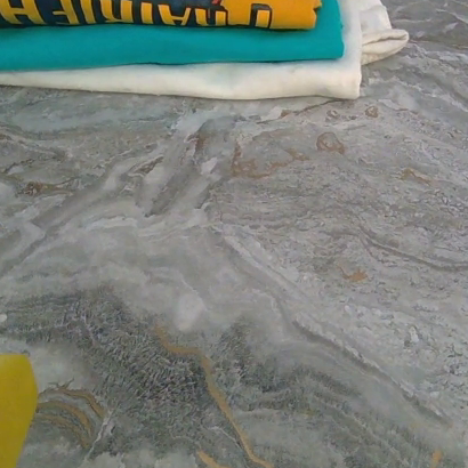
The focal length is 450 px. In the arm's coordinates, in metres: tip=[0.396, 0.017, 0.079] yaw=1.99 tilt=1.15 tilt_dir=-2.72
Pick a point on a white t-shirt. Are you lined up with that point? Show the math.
White t-shirt: pixel (222, 80)
Going straight down, the gripper lands at: (258, 449)
Gap right in the image: about -0.018 m
Gap up in the image: about 0.174 m
Image right, in the arm's axes = (cos(yaw), sin(yaw)) = (cos(1.99), sin(1.99)) = (-0.407, 0.913)
Image up, in the arm's axes = (-sin(yaw), cos(yaw)) = (-0.913, -0.407)
Move = gap right * image right + gap up * image up = -0.018 * (-0.407, 0.913) + 0.174 * (-0.913, -0.407) = (-0.152, -0.087) m
New position = tip + move = (0.396, 0.017) + (-0.152, -0.087) = (0.244, -0.070) m
Distance to move = sqrt((-0.152)^2 + (-0.087)^2) = 0.175 m
Lined up (within 0.02 m)? 0.175 >= 0.02, so no
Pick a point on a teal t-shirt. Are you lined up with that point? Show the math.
Teal t-shirt: pixel (130, 46)
Going straight down, the gripper lands at: (258, 449)
Gap right in the image: about -0.064 m
Gap up in the image: about 0.182 m
Image right, in the arm's axes = (cos(yaw), sin(yaw)) = (cos(1.99), sin(1.99)) = (-0.407, 0.913)
Image up, in the arm's axes = (-sin(yaw), cos(yaw)) = (-0.913, -0.407)
Move = gap right * image right + gap up * image up = -0.064 * (-0.407, 0.913) + 0.182 * (-0.913, -0.407) = (-0.140, -0.133) m
New position = tip + move = (0.396, 0.017) + (-0.140, -0.133) = (0.256, -0.116) m
Distance to move = sqrt((-0.140)^2 + (-0.133)^2) = 0.193 m
Lined up (within 0.02 m)? 0.193 >= 0.02, so no
